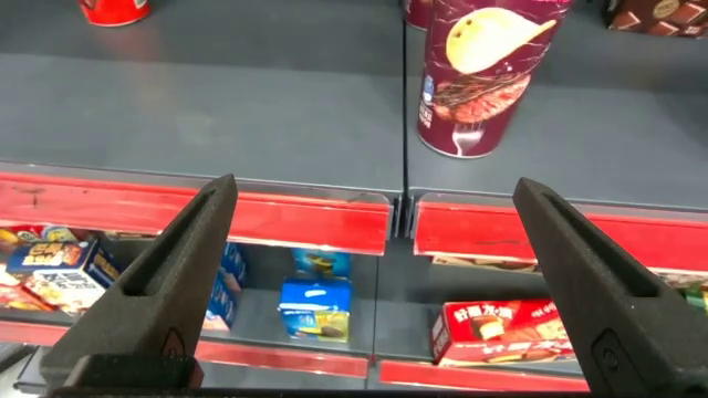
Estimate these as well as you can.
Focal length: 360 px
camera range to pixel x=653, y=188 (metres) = 0.242
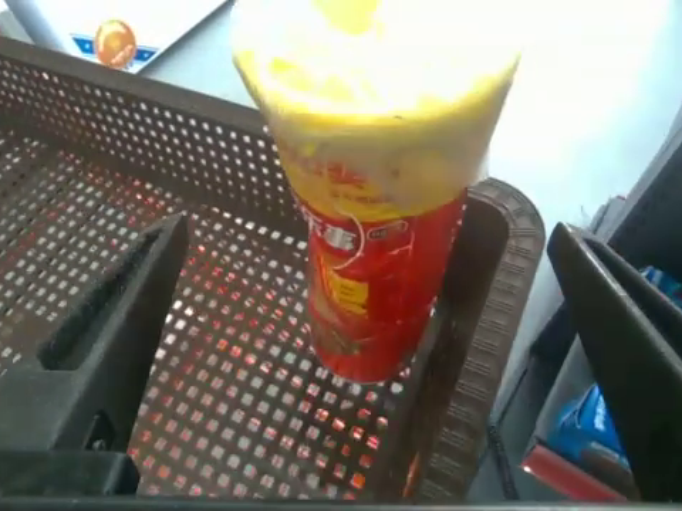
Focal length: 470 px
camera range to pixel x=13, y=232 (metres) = 0.354
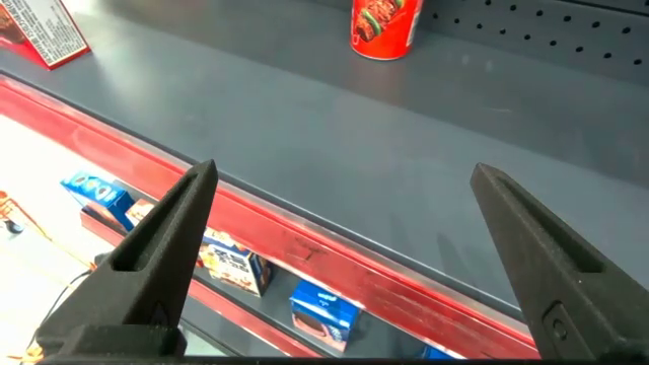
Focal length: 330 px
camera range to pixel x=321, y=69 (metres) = 0.348
